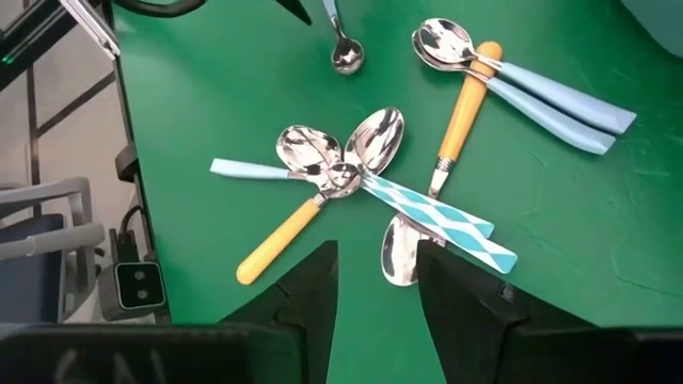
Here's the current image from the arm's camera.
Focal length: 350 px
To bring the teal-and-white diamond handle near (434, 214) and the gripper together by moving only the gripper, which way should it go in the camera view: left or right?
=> right
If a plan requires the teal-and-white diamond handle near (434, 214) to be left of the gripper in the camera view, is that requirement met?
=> no
